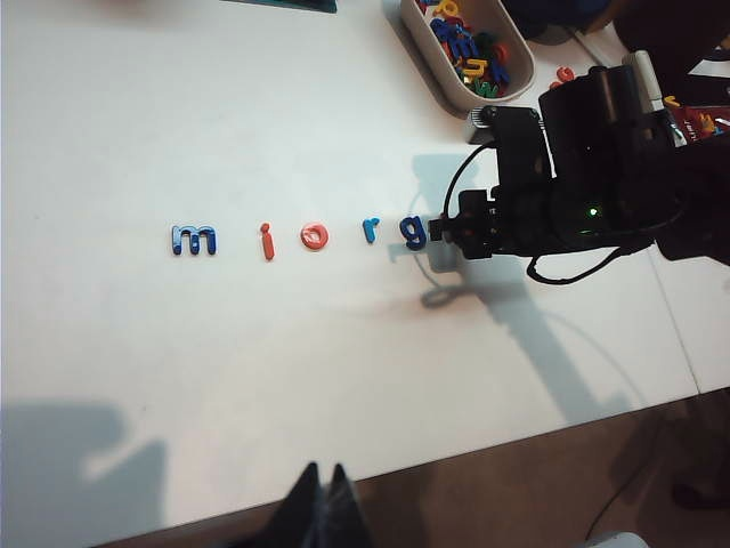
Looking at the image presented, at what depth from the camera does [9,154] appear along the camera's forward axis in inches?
15.94

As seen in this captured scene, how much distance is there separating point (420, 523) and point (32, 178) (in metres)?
1.084

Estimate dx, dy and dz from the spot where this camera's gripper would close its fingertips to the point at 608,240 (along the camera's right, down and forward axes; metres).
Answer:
(0.164, -0.061, 0.249)

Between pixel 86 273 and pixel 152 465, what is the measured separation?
0.498 feet

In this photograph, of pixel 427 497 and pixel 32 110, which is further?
pixel 427 497

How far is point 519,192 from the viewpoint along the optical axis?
1.367 ft

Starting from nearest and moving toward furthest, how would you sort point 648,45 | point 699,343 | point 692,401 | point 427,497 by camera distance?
point 699,343 → point 648,45 → point 427,497 → point 692,401

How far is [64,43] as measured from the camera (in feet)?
1.485

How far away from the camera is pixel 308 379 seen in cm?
43.1

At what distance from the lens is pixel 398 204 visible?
52.5 centimetres

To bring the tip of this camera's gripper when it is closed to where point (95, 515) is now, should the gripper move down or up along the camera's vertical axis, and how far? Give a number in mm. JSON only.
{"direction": "down", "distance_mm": 122}

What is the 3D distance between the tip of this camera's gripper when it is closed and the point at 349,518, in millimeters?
16

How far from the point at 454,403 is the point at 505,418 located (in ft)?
0.181

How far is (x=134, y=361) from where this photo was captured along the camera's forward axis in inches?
15.27

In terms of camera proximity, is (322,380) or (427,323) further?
(427,323)

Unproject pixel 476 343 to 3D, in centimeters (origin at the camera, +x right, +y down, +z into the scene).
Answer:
(9.9, 6.6, 50.4)

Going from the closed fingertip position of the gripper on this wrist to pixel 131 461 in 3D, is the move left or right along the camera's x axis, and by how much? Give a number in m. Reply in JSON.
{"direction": "left", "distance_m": 0.161}

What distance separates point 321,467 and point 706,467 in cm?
160.0

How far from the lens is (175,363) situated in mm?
398

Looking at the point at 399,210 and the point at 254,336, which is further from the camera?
the point at 399,210

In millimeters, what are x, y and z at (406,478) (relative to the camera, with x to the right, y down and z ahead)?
(75, 479, 1221)

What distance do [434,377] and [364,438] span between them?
0.087 meters

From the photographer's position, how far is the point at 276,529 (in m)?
0.080

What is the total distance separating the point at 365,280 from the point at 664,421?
4.761 ft

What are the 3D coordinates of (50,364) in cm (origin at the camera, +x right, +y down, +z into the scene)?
(-22.9, 6.3, 36.8)

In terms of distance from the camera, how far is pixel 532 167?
1.382ft

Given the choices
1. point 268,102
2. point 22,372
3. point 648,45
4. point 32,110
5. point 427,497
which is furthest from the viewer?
point 427,497
